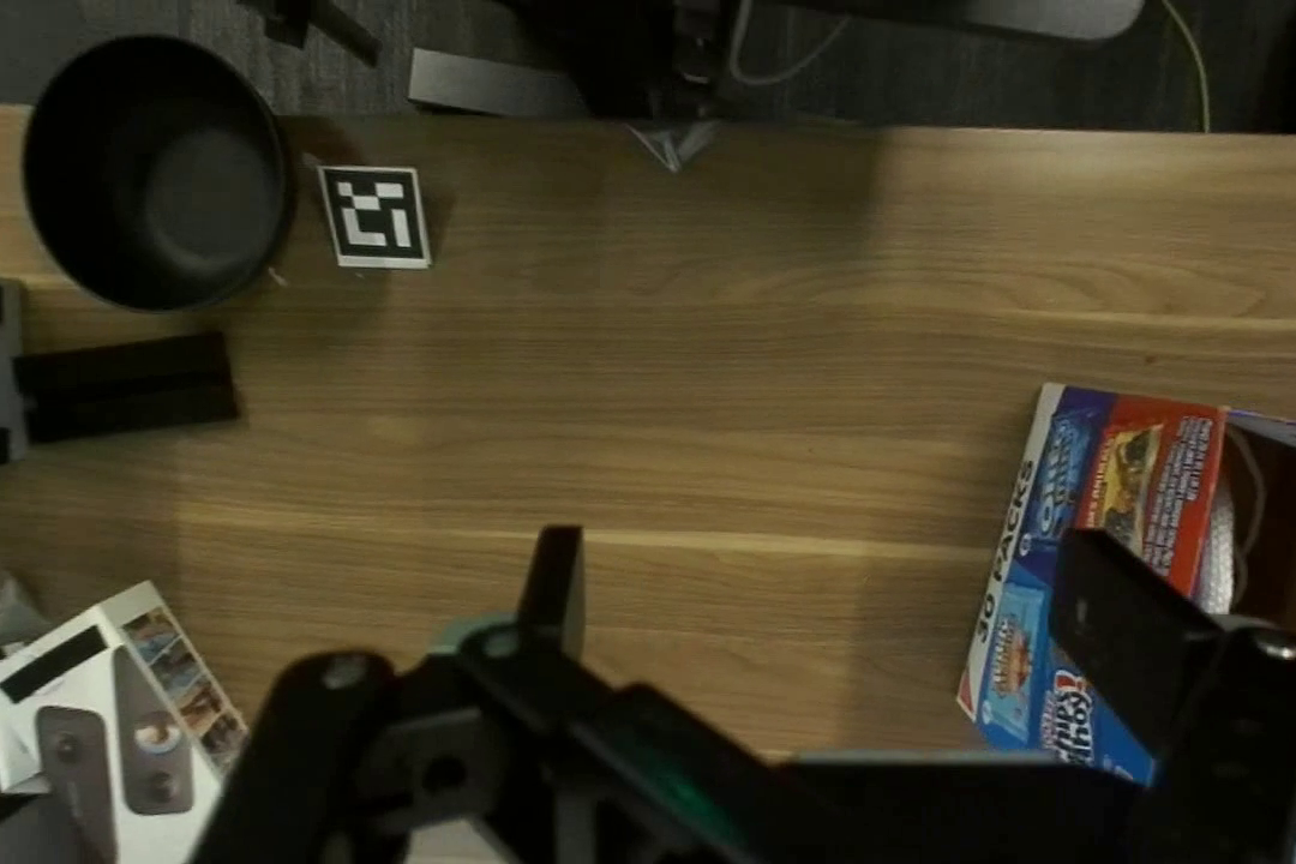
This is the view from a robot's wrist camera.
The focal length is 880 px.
[request] Any idea how wide the black pan is in centimeters?
[reply] 16.7 cm
[request] From this vantage point, how far off is the black pan in centimeters?
[reply] 61.6 cm
